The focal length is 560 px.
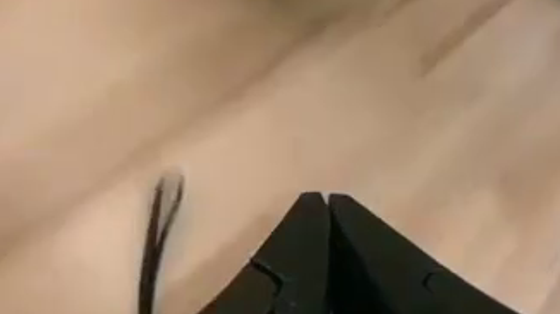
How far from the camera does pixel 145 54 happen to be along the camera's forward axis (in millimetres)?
230

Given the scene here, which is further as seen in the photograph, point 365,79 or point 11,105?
point 365,79

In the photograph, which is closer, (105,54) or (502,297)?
(105,54)

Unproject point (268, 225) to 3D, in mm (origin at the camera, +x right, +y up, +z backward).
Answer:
(-5, -31, -254)

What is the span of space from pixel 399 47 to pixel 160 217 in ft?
0.520

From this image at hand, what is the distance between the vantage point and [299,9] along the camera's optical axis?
270 millimetres

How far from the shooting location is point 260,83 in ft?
0.841

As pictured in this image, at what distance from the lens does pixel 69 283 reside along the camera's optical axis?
8.31 inches

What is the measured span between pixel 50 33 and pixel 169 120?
0.058 m

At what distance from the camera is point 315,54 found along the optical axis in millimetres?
273

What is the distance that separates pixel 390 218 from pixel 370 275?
0.221m

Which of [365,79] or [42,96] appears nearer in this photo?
[42,96]

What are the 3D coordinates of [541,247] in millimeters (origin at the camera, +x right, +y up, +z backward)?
(162, -56, -347)

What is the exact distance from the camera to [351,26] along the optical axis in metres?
0.285

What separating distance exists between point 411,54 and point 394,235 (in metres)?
0.236

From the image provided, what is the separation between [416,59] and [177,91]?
0.463 ft

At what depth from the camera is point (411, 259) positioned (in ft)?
0.253

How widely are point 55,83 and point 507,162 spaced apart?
259 millimetres

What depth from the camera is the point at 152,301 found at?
0.741ft

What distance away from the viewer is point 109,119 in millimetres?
222

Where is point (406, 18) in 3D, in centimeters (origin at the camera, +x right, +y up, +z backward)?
(7.0, 7.7, -30.5)
